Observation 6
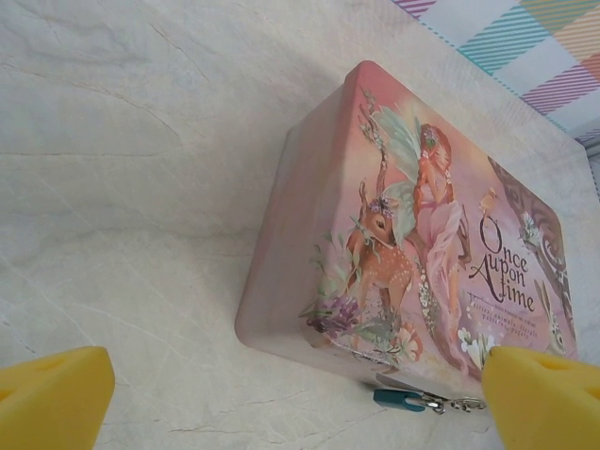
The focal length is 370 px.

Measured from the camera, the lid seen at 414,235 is 20.6 cm away.
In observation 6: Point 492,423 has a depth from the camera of 33.3 cm.
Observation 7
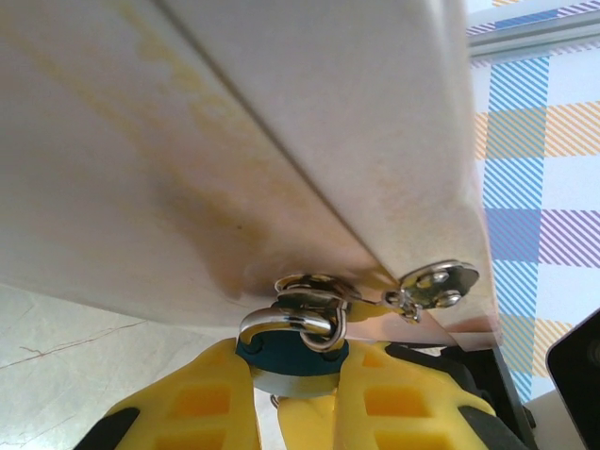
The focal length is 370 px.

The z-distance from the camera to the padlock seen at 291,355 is 8.2 cm.
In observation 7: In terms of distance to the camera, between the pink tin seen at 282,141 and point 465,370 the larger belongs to point 465,370.
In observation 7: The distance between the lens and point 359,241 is 7.0 cm.
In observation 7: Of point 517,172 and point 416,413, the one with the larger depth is point 517,172.
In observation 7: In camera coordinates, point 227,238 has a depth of 7.3 cm.
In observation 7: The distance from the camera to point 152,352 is 16.4 cm.
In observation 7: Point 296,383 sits 7.5 cm from the camera.
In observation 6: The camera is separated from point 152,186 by 22.0 cm.
